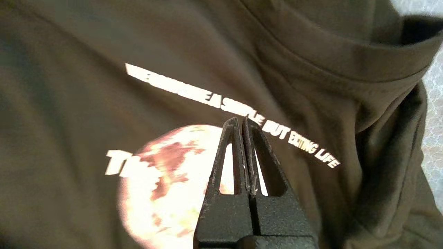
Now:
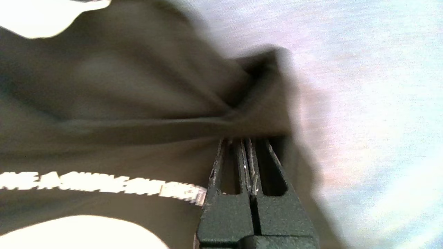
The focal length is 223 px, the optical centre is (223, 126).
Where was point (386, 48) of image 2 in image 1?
out of view
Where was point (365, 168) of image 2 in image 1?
out of view
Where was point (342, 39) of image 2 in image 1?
out of view
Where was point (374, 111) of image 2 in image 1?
out of view
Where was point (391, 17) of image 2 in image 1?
out of view
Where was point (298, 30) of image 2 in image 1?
out of view
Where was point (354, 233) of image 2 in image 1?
out of view
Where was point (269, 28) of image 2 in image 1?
out of view
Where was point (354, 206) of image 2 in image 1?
out of view
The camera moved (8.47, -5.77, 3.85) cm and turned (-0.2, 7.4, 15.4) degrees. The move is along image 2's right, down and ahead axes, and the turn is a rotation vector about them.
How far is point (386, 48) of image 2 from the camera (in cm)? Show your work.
Match in image 1: out of view, so can't triangulate
Depth: about 13.2 cm
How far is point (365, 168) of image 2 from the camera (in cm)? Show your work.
Match in image 1: out of view, so can't triangulate
Depth: about 15.6 cm
